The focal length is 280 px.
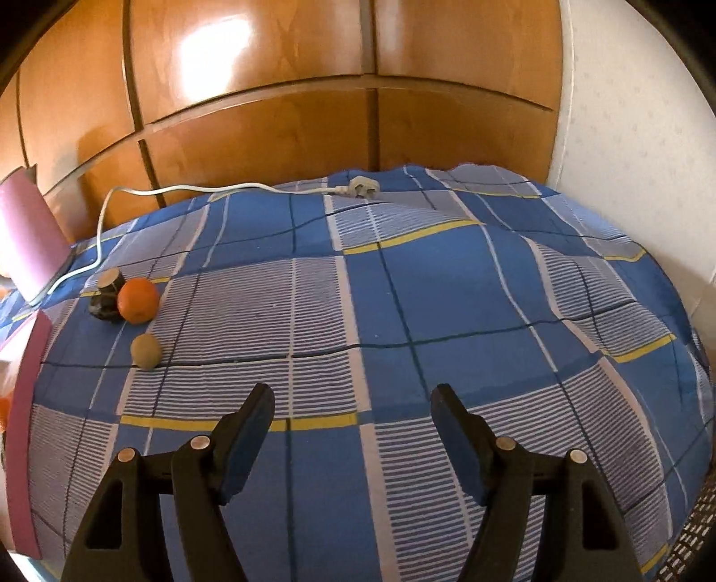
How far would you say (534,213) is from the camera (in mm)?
305

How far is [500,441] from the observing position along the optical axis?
69 millimetres

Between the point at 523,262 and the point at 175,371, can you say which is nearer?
the point at 175,371

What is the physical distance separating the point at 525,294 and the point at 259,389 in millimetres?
208

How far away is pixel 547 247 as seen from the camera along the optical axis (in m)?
0.196

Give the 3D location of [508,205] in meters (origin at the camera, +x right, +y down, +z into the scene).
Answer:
(0.216, -0.148, 0.316)

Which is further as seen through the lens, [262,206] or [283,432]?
[262,206]

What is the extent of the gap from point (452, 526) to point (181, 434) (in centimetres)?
15.3

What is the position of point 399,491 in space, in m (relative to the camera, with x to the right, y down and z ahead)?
(0.022, 0.083, 0.107)

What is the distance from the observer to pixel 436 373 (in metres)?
0.155

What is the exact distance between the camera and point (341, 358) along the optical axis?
6.52 inches

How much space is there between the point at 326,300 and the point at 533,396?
0.519ft

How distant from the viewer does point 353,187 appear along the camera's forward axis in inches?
12.07

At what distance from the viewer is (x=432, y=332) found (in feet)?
0.581

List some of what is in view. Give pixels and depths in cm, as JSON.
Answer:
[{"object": "blue checked cloth", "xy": [448, 291], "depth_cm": 20.4}, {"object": "small brownish fruit", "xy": [146, 352], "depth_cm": 15.3}]

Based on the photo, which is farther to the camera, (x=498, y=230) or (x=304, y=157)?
(x=304, y=157)

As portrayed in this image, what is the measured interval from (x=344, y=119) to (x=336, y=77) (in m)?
0.073

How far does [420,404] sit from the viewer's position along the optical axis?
141 millimetres
